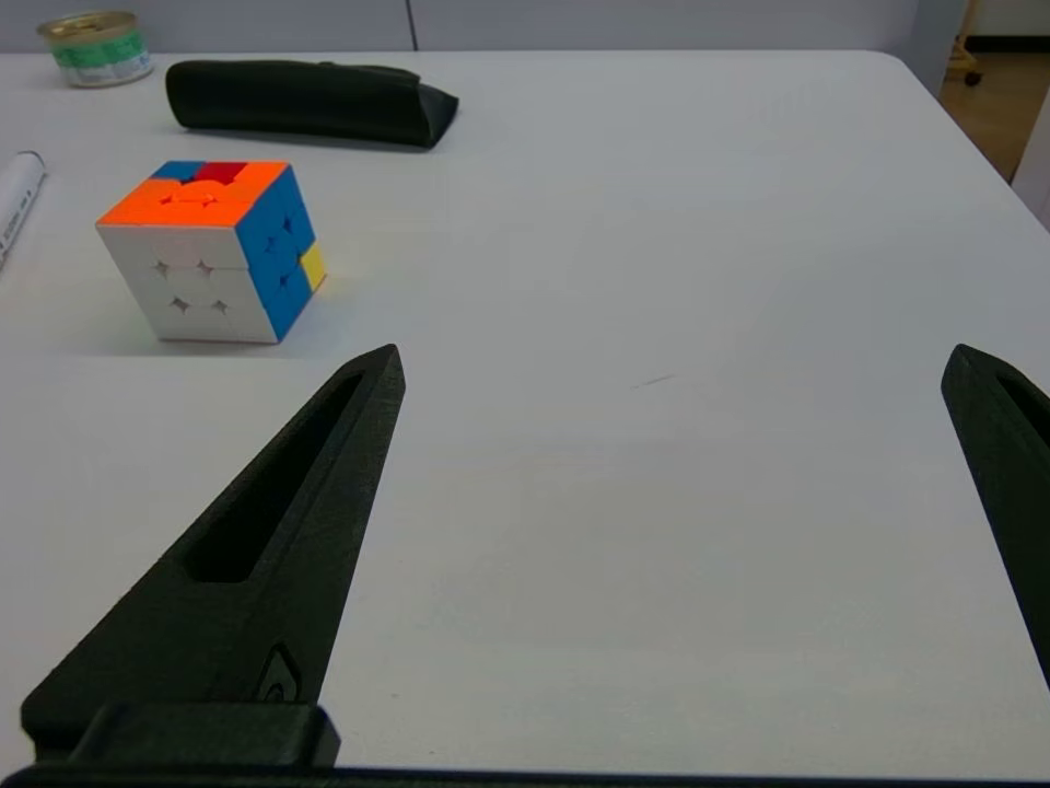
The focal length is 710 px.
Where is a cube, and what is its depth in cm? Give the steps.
Position in the image: (210, 246)
Edges: (210, 162), (210, 342)
Size in the image = 342 - 162 = 180 px
Actual size ≈ 8.3 cm
Depth = focal length · actual size / size in the image = 710 · 8.3 / 180 = 32.7 cm
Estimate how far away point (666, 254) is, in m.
0.387
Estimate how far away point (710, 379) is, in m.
0.326
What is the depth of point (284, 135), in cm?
47.4
